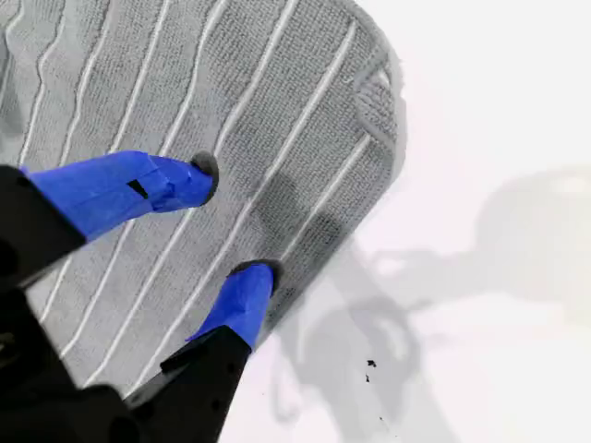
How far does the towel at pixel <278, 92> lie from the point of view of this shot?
16.0 cm

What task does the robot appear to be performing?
Handling a cloth, possibly wiping or folding

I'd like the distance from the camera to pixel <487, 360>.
16.2 cm

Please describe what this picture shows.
A black gripper with blue-wrapped fingers is positioned over a grey cloth with pale stripes, which lies on a white surface with a few small dark specks.

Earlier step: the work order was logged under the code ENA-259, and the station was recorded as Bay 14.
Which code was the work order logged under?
ENA-259

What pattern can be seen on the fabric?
The fabric has thin, pale parallel stripes.

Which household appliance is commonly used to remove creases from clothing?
An iron

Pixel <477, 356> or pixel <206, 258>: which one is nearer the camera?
pixel <477, 356>

